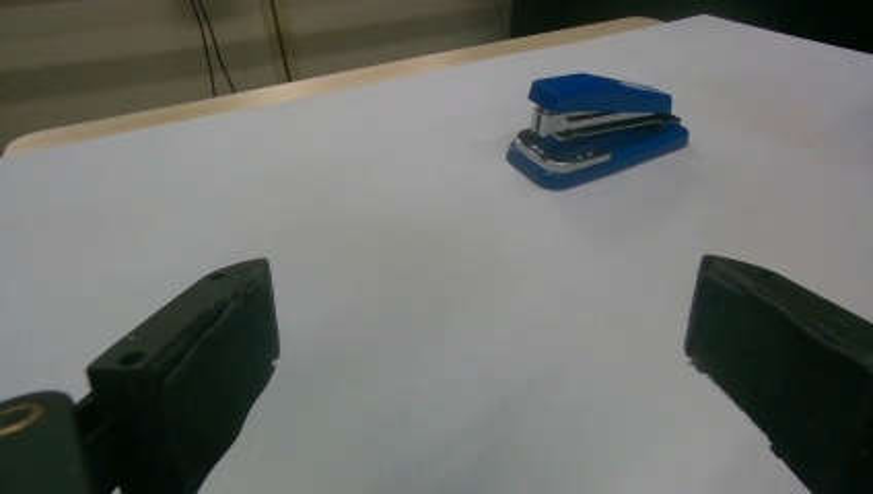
Width-wise, the blue stapler at (604, 126) comes in at 0.067 m.
End to end, the blue stapler at (604, 126) spans about 0.115 m.
